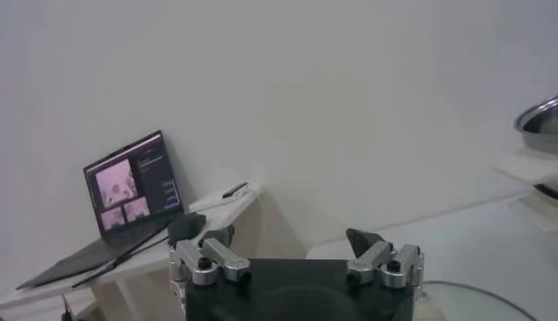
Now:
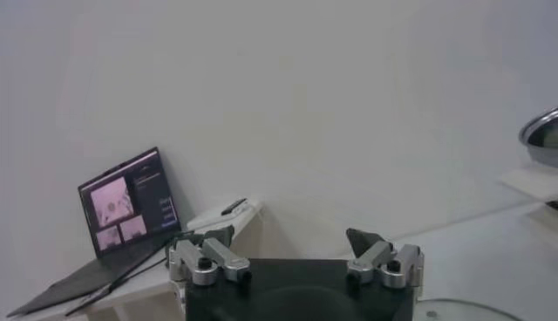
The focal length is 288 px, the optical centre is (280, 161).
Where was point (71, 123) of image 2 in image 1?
[76, 105]
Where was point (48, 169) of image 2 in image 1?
[54, 150]
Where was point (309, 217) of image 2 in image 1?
[309, 202]
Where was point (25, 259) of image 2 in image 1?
[33, 237]
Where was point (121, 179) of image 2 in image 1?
[125, 161]
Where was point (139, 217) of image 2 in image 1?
[143, 199]
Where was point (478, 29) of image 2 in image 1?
[483, 16]
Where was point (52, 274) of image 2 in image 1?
[59, 252]
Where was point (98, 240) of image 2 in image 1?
[102, 220]
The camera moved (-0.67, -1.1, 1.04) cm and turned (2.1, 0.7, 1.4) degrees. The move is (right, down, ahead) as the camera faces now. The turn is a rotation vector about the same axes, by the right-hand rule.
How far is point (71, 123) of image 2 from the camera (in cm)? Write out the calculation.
Same point in image 1: (76, 105)
Lens distortion: small
With the camera's turn undone = (76, 105) rotated by (-2.1, -0.7, -1.4) degrees = (71, 120)
Shift in y = 120 - 123 = -3 px, too small to triangulate
Depth ~ 90.6 cm
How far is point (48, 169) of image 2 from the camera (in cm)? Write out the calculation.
Same point in image 1: (54, 150)
Lens distortion: small
With the camera's turn undone = (54, 150) rotated by (-2.1, -0.7, -1.4) degrees = (48, 166)
Shift in y = 166 - 169 = -3 px, too small to triangulate
Depth ~ 97.2 cm
